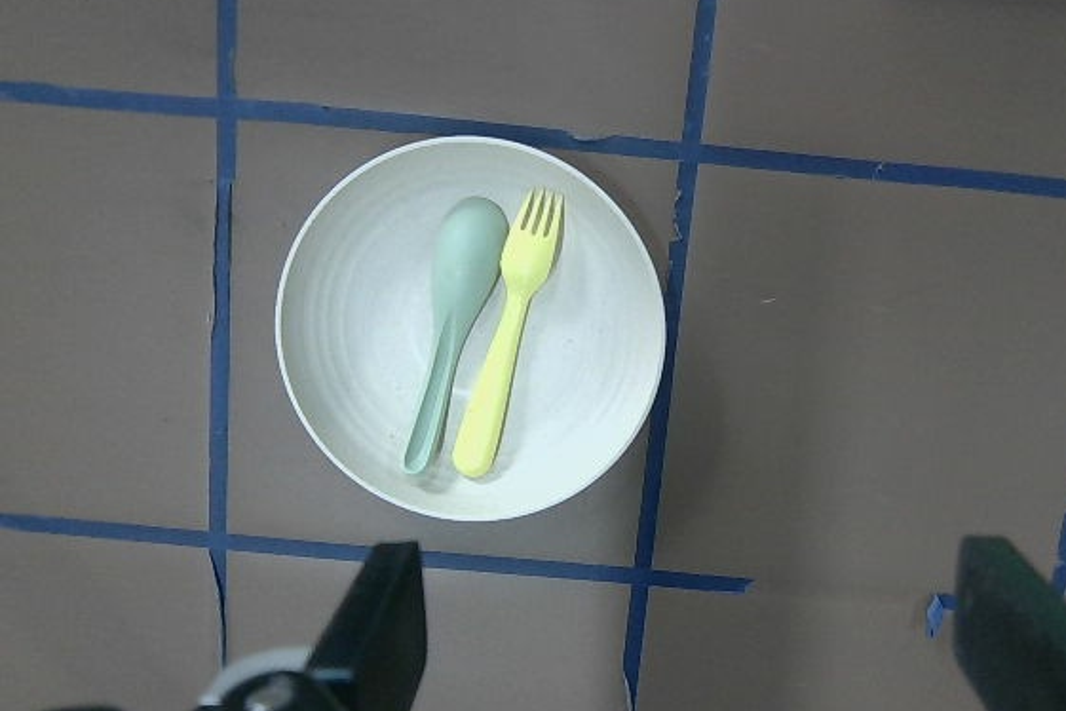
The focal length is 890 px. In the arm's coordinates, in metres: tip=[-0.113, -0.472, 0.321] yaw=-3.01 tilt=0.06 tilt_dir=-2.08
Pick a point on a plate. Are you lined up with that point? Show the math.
Plate: pixel (352, 312)
Going straight down, the gripper lands at: (639, 330)
Error right in the image: about -0.149 m
Error up in the image: about 0.013 m
Image right, in the arm's axes = (cos(yaw), sin(yaw)) = (cos(-3.01), sin(-3.01)) = (-0.991, -0.131)
Image up, in the arm's axes = (-sin(yaw), cos(yaw)) = (0.131, -0.991)
Move = error right * image right + error up * image up = -0.149 * (-0.991, -0.131) + 0.013 * (0.131, -0.991) = (0.149, 0.007) m
Goal = tip + move = (-0.113, -0.472) + (0.149, 0.007) = (0.036, -0.465) m
Length of the move = sqrt(0.149^2 + 0.007^2) = 0.149 m
Lined up (within 0.02 m)? 0.149 >= 0.02, so no
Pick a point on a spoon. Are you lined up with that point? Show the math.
Spoon: pixel (470, 238)
Going straight down, the gripper lands at: (639, 330)
Error right in the image: about -0.084 m
Error up in the image: about 0.049 m
Image right, in the arm's axes = (cos(yaw), sin(yaw)) = (cos(-3.01), sin(-3.01)) = (-0.991, -0.131)
Image up, in the arm's axes = (-sin(yaw), cos(yaw)) = (0.131, -0.991)
Move = error right * image right + error up * image up = -0.084 * (-0.991, -0.131) + 0.049 * (0.131, -0.991) = (0.090, -0.038) m
Goal = tip + move = (-0.113, -0.472) + (0.090, -0.038) = (-0.023, -0.510) m
Length of the move = sqrt(0.090^2 + (-0.038)^2) = 0.098 m
Lined up (within 0.02 m)? 0.098 >= 0.02, so no
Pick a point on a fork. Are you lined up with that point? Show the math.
Fork: pixel (529, 248)
Going straight down, the gripper lands at: (639, 330)
Error right in the image: about -0.055 m
Error up in the image: about 0.045 m
Image right, in the arm's axes = (cos(yaw), sin(yaw)) = (cos(-3.01), sin(-3.01)) = (-0.991, -0.131)
Image up, in the arm's axes = (-sin(yaw), cos(yaw)) = (0.131, -0.991)
Move = error right * image right + error up * image up = -0.055 * (-0.991, -0.131) + 0.045 * (0.131, -0.991) = (0.060, -0.037) m
Goal = tip + move = (-0.113, -0.472) + (0.060, -0.037) = (-0.053, -0.509) m
Length of the move = sqrt(0.060^2 + (-0.037)^2) = 0.070 m
Lined up (within 0.02 m)? 0.070 >= 0.02, so no
